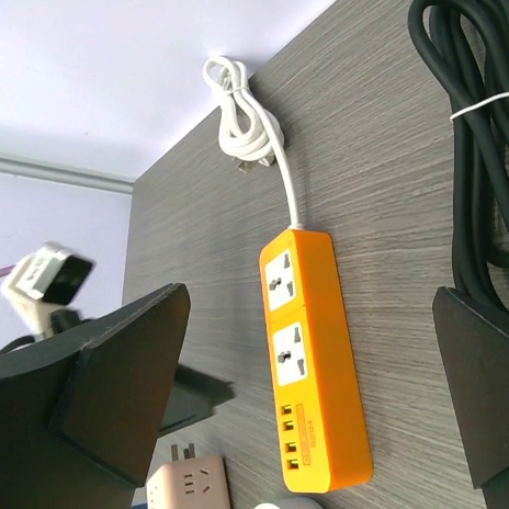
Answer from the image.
| end effector lateral offset to the plug located at [191, 482] | Left: 4 inches |
| fingertips to the orange power strip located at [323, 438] | 5 inches |
| the plug located at [191, 482] z distance from camera | 14 inches |
